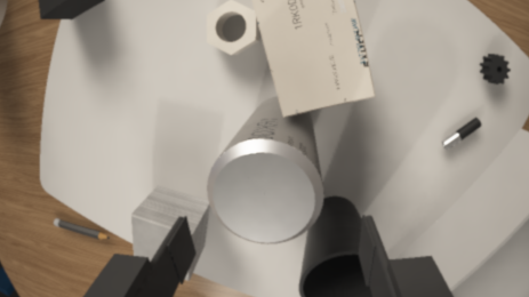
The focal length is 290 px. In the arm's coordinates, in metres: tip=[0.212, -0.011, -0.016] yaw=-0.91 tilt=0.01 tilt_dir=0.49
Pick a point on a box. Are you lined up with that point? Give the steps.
Box: at (314, 43)
Going straight down, the gripper lands at: (277, 208)
Offset right in the image ≈ 0.018 m
Offset up in the image ≈ 0.069 m
Image right, in the arm's axes = (cos(yaw), sin(yaw)) = (cos(-0.91), sin(-0.91)) = (0.614, -0.790)
Image up, in the arm's axes = (-sin(yaw), cos(yaw)) = (0.790, 0.614)
Move = offset right × image right + offset up × image up = 0.018 × (0.614, -0.790) + 0.069 × (0.790, 0.614) = (0.066, 0.028) m
Target = tip + move = (0.212, -0.011) + (0.066, 0.028) = (0.278, 0.017) m
Distance to move = √(0.066² + 0.028²) = 0.072 m
Lined up (within 0.02 m)? 0.072 ≥ 0.02, so no
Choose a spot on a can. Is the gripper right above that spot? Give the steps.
Can: at (269, 177)
Going straight down, the gripper lands at: (277, 208)
Offset right in the image ≈ -0.003 m
Offset up in the image ≈ 0.015 m
Image right, in the arm's axes = (cos(yaw), sin(yaw)) = (cos(-0.91), sin(-0.91)) = (0.614, -0.790)
Image up, in the arm's axes = (-sin(yaw), cos(yaw)) = (0.790, 0.614)
Move = offset right × image right + offset up × image up = -0.003 × (0.614, -0.790) + 0.015 × (0.790, 0.614) = (0.010, 0.012) m
Target = tip + move = (0.212, -0.011) + (0.010, 0.012) = (0.222, 0.001) m
Distance to move = √(0.010² + 0.012²) = 0.016 m
Lined up (within 0.02 m)? 0.016 < 0.02, so yes
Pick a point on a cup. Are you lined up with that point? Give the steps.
Cup: at (339, 273)
Going straight down, the gripper lands at: (277, 208)
Offset right in the image ≈ 0.042 m
Offset up in the image ≈ -0.117 m
Image right, in the arm's axes = (cos(yaw), sin(yaw)) = (cos(-0.91), sin(-0.91)) = (0.614, -0.790)
Image up, in the arm's axes = (-sin(yaw), cos(yaw)) = (0.790, 0.614)
Move = offset right × image right + offset up × image up = 0.042 × (0.614, -0.790) + (-0.117) × (0.790, 0.614) = (-0.067, -0.105) m
Target = tip + move = (0.212, -0.011) + (-0.067, -0.105) = (0.145, -0.116) m
Distance to move = √((-0.067)² + (-0.105)²) = 0.125 m
Lined up (within 0.02 m)? 0.125 ≥ 0.02, so no
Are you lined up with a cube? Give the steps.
Cube: at (162, 217)
Going straight down, the gripper lands at: (277, 208)
Offset right in the image ≈ -0.111 m
Offset up in the image ≈ -0.059 m
Image right, in the arm's axes = (cos(yaw), sin(yaw)) = (cos(-0.91), sin(-0.91)) = (0.614, -0.790)
Image up, in the arm's axes = (-sin(yaw), cos(yaw)) = (0.790, 0.614)
Move = offset right × image right + offset up × image up = -0.111 × (0.614, -0.790) + (-0.059) × (0.790, 0.614) = (-0.115, 0.051) m
Target = tip + move = (0.212, -0.011) + (-0.115, 0.051) = (0.097, 0.040) m
Distance to move = √((-0.115)² + 0.051²) = 0.126 m
Lined up (within 0.02 m)? 0.126 ≥ 0.02, so no
